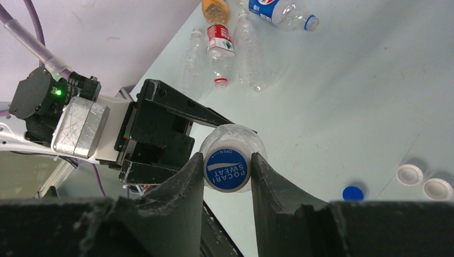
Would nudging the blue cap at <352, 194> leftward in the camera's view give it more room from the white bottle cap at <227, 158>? no
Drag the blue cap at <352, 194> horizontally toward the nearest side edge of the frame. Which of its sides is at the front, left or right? right
